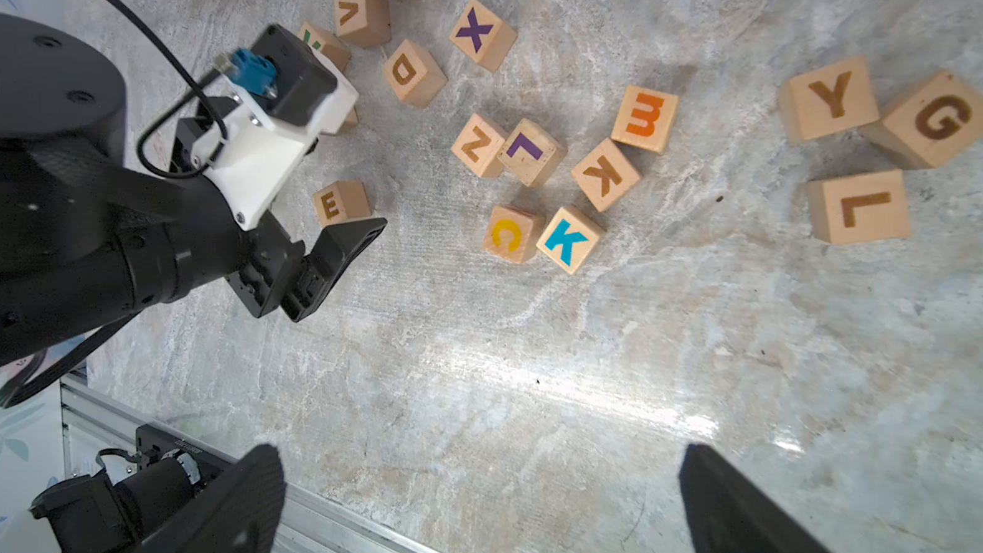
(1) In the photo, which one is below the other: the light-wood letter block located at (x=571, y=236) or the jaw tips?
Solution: The jaw tips
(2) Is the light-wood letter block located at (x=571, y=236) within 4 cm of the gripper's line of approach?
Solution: No
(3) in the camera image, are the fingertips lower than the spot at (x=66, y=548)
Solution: No
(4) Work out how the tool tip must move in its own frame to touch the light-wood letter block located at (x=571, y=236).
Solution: 4.8 cm to the right / 3.2 cm down / 16.6 cm forward
